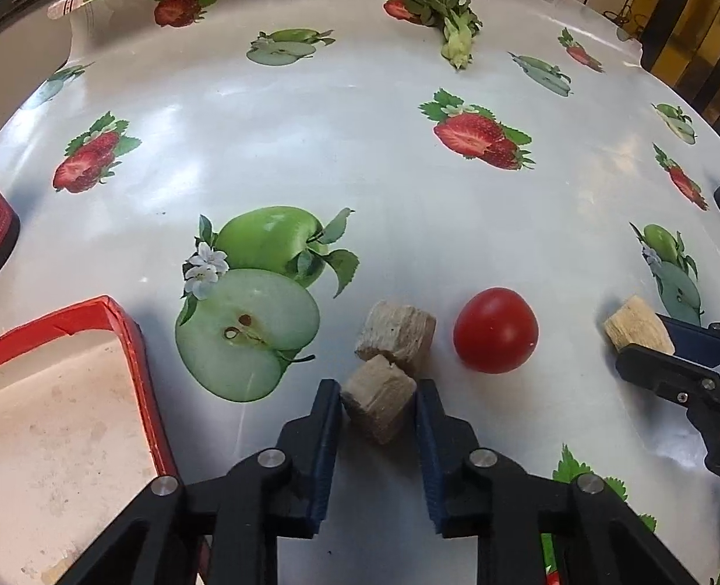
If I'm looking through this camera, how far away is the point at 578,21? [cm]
about 36 cm
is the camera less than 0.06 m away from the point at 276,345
no
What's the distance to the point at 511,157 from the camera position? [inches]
about 8 in
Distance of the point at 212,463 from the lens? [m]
about 0.11 m
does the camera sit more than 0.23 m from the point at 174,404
no
